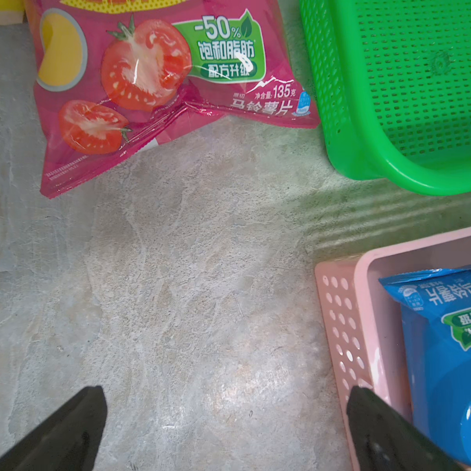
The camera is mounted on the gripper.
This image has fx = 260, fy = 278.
The arm's lateral step to align the jaws with the green basket seen at [391, 162] is 10.0 centimeters to the right.
Straight-line range from the fingertips to the magenta chips bag seen at [146, 81]: 16.1 centimeters.
The green basket seen at [391, 162] appears at a camera distance of 16.2 centimeters.
